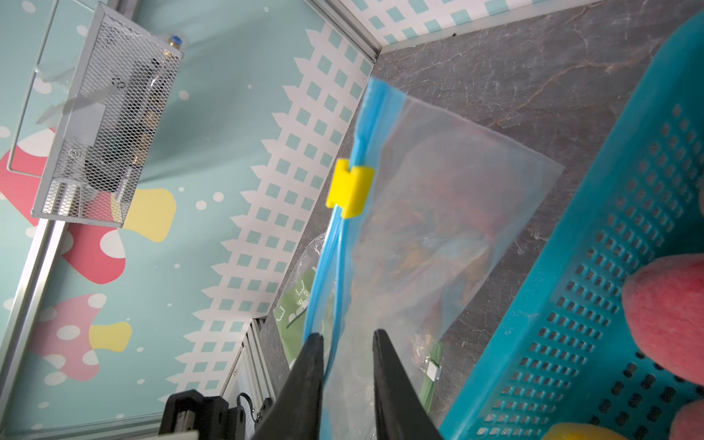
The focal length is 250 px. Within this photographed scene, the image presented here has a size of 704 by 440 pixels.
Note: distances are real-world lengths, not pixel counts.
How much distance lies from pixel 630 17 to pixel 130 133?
0.573 meters

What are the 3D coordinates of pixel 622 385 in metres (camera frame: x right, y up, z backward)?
(0.200, -0.117, -0.179)

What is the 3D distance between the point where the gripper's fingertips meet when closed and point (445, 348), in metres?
0.235

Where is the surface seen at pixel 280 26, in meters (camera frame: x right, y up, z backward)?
(-0.136, 0.359, -0.509)

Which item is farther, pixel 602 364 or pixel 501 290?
pixel 501 290

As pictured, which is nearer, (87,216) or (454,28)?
(87,216)

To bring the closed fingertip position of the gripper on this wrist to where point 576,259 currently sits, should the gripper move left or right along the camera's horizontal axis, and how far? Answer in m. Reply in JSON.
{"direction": "right", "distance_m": 0.134}

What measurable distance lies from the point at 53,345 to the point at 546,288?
787 millimetres

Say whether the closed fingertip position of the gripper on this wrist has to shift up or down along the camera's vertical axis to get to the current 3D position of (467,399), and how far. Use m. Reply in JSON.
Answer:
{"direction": "down", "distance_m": 0.063}

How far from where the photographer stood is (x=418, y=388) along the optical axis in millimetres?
254

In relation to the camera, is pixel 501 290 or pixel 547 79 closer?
pixel 501 290

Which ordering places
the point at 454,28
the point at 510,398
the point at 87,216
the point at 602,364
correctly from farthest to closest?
the point at 454,28 > the point at 87,216 > the point at 602,364 > the point at 510,398

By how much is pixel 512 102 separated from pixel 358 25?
41.3 centimetres

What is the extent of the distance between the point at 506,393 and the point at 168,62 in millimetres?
486

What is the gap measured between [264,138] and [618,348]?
0.596 meters

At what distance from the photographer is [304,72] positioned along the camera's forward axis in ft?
1.834

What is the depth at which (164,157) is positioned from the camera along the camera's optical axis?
0.474 metres

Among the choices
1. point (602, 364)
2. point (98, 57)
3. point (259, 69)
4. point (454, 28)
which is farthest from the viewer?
point (259, 69)

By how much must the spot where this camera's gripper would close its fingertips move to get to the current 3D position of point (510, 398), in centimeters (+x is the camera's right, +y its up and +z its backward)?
(10.8, -6.4, -6.8)

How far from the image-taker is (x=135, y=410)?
59.6cm

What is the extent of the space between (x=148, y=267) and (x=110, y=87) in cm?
35.4

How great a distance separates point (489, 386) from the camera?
15.5 cm

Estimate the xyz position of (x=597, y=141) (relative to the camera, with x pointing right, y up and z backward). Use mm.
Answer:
(233, 62, -228)

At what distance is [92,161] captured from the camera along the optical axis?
0.315 meters

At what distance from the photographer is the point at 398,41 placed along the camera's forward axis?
55.0cm

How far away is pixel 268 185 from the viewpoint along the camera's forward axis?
595mm

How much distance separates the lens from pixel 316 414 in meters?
0.070
